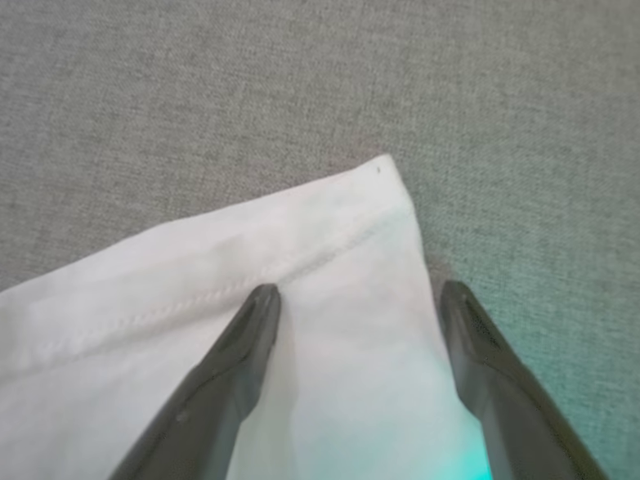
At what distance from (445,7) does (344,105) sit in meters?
0.04

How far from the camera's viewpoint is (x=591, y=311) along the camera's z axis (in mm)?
100

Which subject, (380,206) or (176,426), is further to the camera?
(380,206)

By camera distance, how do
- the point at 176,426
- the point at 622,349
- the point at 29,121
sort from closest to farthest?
the point at 176,426
the point at 622,349
the point at 29,121

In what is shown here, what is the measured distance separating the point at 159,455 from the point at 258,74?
9.9 centimetres

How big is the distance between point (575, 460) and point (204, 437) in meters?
0.06

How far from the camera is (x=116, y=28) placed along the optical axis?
0.413 feet

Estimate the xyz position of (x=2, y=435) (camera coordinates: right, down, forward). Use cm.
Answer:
(-8.0, 4.9, 10.3)

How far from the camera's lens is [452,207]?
0.11 meters

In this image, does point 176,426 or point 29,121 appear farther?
point 29,121

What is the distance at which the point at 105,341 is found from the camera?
0.10 m

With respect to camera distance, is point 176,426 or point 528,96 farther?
point 528,96

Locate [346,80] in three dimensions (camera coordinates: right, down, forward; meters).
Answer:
(0.008, -0.045, 0.117)

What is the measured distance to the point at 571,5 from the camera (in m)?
0.12

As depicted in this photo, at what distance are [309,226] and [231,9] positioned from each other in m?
0.07

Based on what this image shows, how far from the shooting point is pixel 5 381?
105 mm

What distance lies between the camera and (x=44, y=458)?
10.1cm

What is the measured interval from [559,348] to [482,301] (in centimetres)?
2.3

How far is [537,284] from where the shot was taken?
0.334 feet

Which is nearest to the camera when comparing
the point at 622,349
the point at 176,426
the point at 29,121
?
the point at 176,426

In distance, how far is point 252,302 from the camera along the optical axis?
10.0 centimetres

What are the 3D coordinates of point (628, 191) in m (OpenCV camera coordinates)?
(0.086, -0.014, 0.105)

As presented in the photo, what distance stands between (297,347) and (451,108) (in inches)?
3.09
